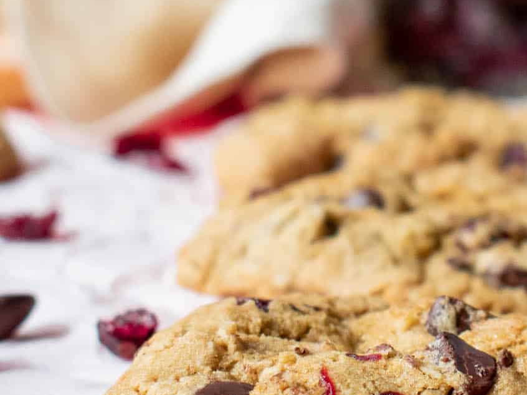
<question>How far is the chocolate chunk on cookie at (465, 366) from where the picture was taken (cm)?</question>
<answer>25</answer>
